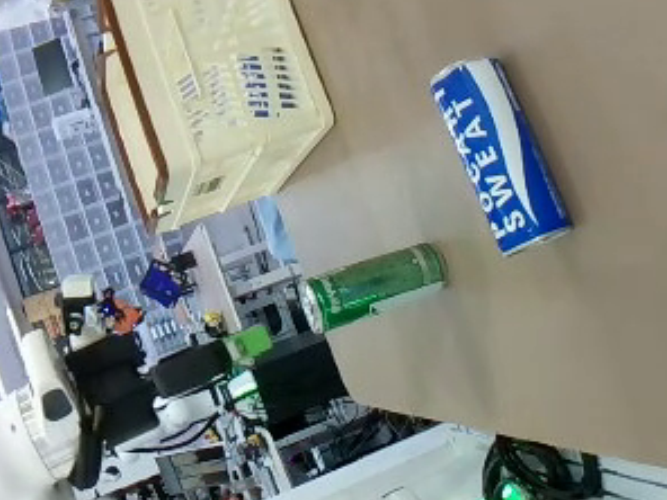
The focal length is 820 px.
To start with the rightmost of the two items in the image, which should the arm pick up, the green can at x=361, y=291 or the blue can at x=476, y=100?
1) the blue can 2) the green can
1)
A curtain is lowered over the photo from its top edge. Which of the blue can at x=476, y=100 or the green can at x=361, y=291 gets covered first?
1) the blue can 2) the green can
1)
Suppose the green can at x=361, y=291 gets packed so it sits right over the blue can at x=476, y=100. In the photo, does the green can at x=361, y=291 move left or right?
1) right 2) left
1)
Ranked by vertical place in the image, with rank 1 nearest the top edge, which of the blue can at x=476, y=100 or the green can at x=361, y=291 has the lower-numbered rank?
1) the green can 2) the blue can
2)
